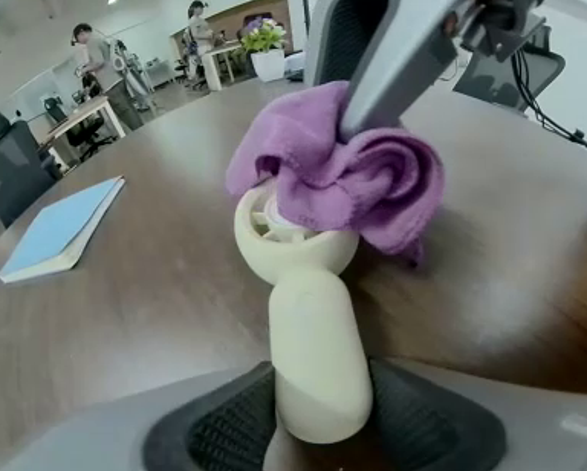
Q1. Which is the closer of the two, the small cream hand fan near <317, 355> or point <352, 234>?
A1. The small cream hand fan near <317, 355>

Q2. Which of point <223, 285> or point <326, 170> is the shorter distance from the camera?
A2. Point <326, 170>

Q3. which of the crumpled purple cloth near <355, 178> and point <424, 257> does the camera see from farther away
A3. Point <424, 257>

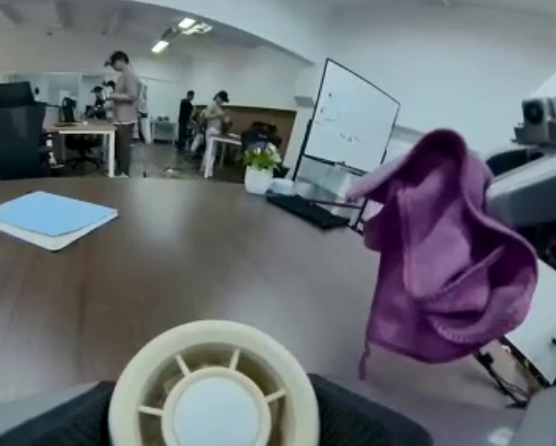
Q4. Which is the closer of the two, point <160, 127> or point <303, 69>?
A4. Point <303, 69>

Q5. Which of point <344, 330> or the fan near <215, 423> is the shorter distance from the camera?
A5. The fan near <215, 423>

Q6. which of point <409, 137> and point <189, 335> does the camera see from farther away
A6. Point <409, 137>

